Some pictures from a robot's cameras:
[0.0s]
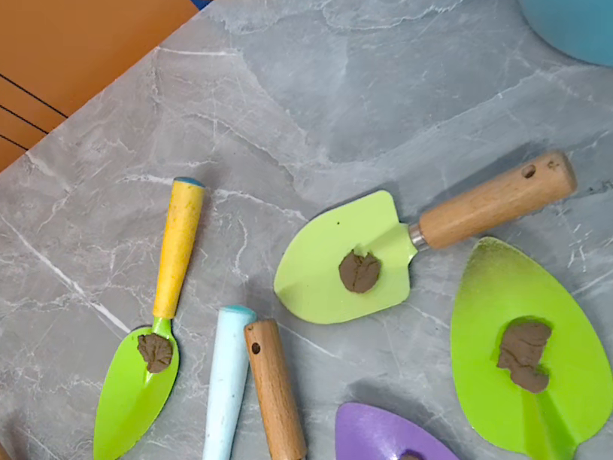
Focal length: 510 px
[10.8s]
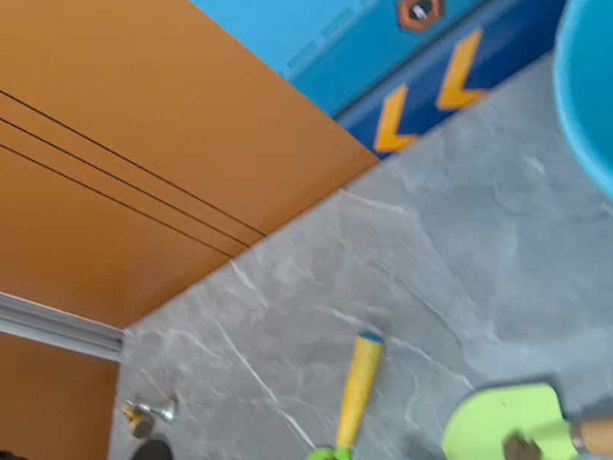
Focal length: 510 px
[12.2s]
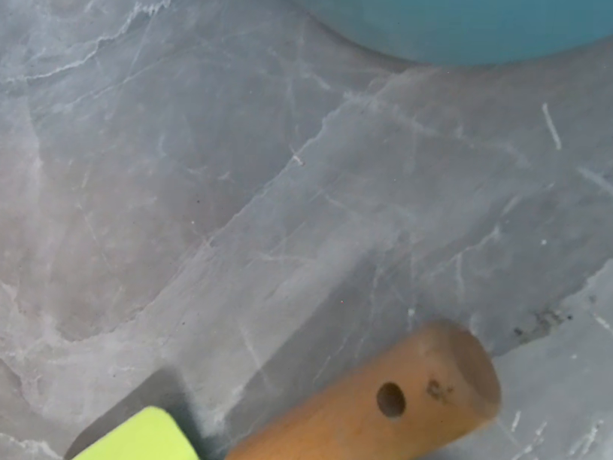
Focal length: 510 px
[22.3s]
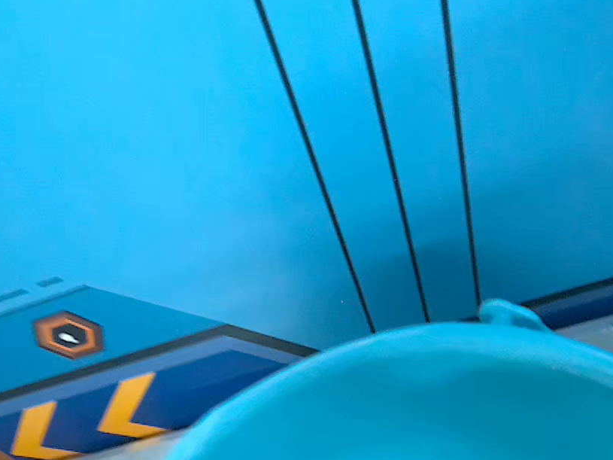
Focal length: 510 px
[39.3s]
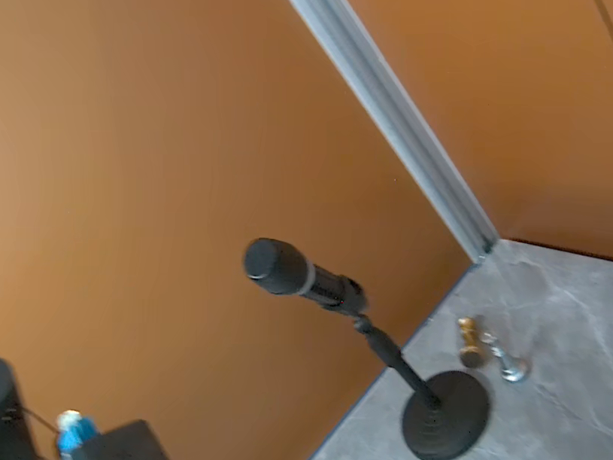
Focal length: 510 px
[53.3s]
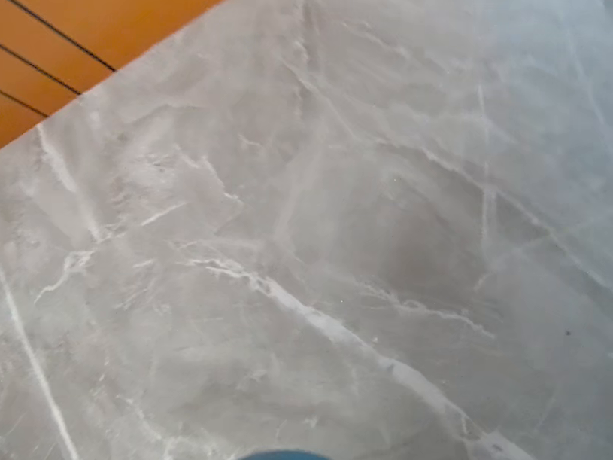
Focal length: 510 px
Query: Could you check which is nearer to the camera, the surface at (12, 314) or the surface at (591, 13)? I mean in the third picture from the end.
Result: surface at (591, 13)
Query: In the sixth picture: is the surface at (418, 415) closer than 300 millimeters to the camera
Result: Yep.
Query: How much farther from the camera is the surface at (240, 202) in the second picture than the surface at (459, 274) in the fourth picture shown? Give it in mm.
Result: 334
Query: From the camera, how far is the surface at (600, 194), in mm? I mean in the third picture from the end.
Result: 293
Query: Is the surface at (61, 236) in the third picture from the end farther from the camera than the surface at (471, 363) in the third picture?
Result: Yep.
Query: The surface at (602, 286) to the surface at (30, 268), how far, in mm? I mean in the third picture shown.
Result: 204
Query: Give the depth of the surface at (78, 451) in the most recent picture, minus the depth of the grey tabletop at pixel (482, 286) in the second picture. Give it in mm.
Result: -224
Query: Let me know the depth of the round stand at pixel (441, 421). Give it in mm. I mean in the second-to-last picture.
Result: 599
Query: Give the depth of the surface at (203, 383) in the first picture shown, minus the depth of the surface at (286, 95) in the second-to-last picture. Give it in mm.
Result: -349
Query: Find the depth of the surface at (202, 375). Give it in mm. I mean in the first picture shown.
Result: 364
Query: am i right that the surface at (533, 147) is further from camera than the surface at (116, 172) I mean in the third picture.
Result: Nope.
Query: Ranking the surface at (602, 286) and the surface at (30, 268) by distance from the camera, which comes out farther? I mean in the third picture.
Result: surface at (30, 268)
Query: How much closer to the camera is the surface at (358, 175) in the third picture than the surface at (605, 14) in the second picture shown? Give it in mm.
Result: 119
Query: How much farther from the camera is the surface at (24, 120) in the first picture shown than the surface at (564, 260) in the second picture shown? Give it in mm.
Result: 175
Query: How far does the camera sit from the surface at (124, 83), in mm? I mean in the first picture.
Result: 534
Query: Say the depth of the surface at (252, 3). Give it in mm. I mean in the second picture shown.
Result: 450
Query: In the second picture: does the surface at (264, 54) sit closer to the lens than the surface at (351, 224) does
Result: Yep.
